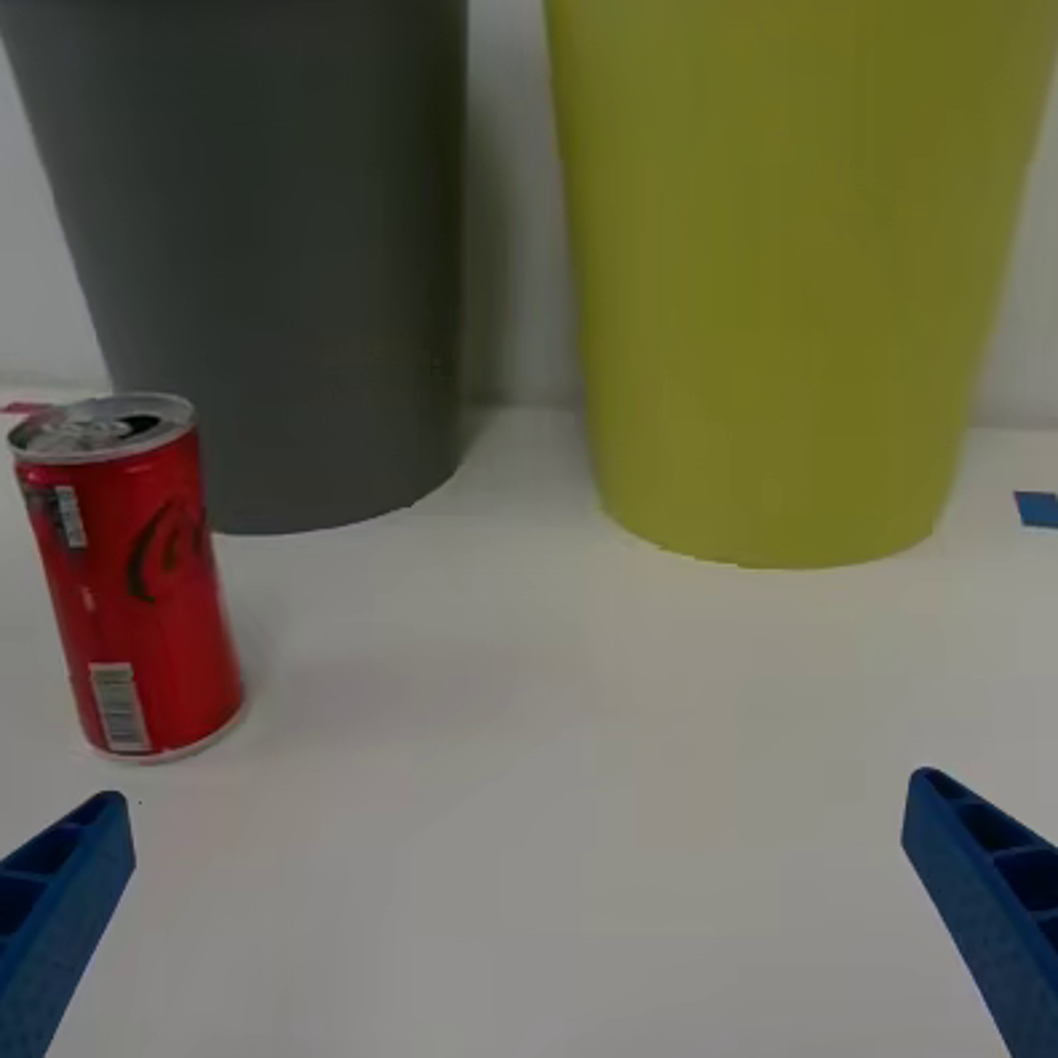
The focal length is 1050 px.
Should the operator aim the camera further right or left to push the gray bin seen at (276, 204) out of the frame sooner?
Right.

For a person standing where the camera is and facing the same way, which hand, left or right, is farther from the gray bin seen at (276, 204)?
Right.

